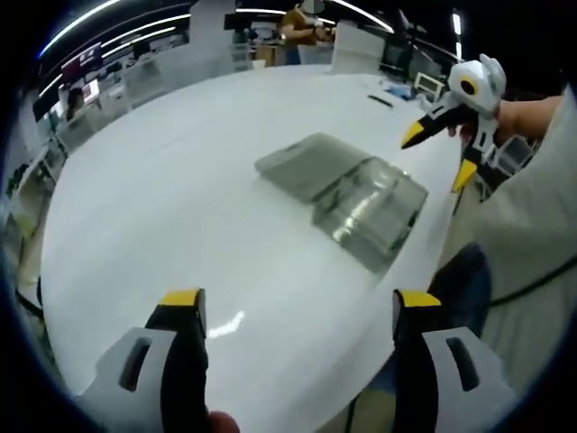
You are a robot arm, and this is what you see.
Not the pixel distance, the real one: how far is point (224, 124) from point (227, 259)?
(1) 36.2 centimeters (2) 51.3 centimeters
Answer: 1
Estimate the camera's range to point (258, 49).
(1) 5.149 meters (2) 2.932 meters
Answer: 2
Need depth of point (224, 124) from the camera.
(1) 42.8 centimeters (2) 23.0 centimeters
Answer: 1
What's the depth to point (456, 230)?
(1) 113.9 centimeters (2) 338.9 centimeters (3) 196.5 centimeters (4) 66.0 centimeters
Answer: 1
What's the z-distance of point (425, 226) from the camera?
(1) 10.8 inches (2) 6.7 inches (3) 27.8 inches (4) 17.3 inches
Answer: 1
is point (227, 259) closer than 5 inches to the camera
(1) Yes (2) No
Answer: 2
